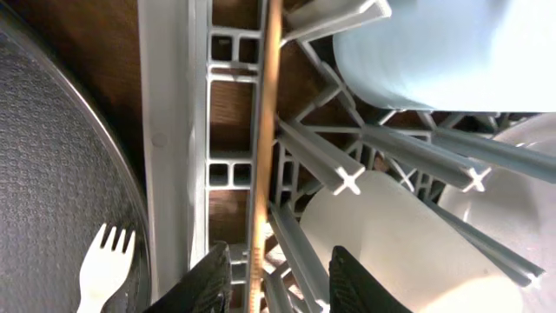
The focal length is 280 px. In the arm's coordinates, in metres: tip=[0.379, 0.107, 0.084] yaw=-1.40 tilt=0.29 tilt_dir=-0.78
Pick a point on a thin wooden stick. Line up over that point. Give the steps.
Thin wooden stick: pixel (260, 149)
Where the gripper would land: (245, 183)
Offset right in the picture ≈ 0.008 m
Offset up in the picture ≈ 0.021 m
Picture right, in the arm's axes = (cos(yaw), sin(yaw)) = (cos(-1.40), sin(-1.40)) = (0.170, -0.985)
Picture up, in the arm's axes = (-sin(yaw), cos(yaw)) = (0.985, 0.170)
Move = offset right * picture right + offset up * picture up = 0.008 * (0.170, -0.985) + 0.021 * (0.985, 0.170) = (0.022, -0.004) m
New position = tip + move = (0.379, 0.107) + (0.022, -0.004) = (0.401, 0.103) m
Distance to move = sqrt(0.022^2 + (-0.004)^2) = 0.022 m
Lined up before the move (within 0.02 m)? 0.022 >= 0.02, so no
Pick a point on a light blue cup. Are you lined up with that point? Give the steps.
Light blue cup: pixel (434, 43)
Where the gripper would land: (245, 183)
Offset right in the picture ≈ 0.052 m
Offset up in the picture ≈ 0.069 m
Picture right, in the arm's axes = (cos(yaw), sin(yaw)) = (cos(-1.40), sin(-1.40)) = (0.170, -0.985)
Picture up, in the arm's axes = (-sin(yaw), cos(yaw)) = (0.985, 0.170)
Move = offset right * picture right + offset up * picture up = 0.052 * (0.170, -0.985) + 0.069 * (0.985, 0.170) = (0.077, -0.039) m
New position = tip + move = (0.379, 0.107) + (0.077, -0.039) = (0.456, 0.068) m
Distance to move = sqrt(0.077^2 + (-0.039)^2) = 0.086 m
Lined up (within 0.02 m)? 0.086 >= 0.02, so no
